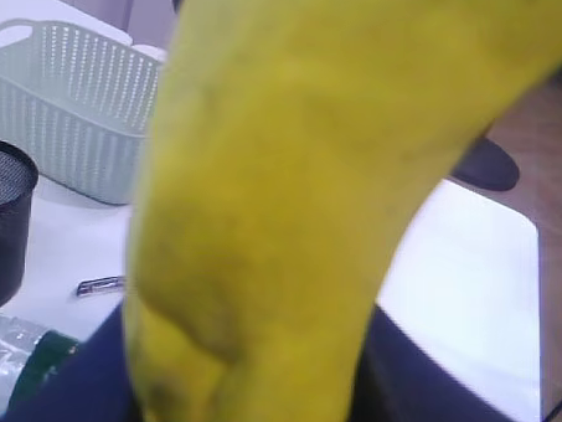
Query: Using depth, how far is the banana at (336, 128) from the surface at (251, 40) (cm)?
Result: 1.2 cm
Query: Farther one, the banana at (336, 128) or the surface at (457, 287)?
Result: The surface at (457, 287)
Query: Distance from camera to the surface at (519, 129) minus distance to the surface at (534, 300): what is it (cm)?
Result: 240.9 cm
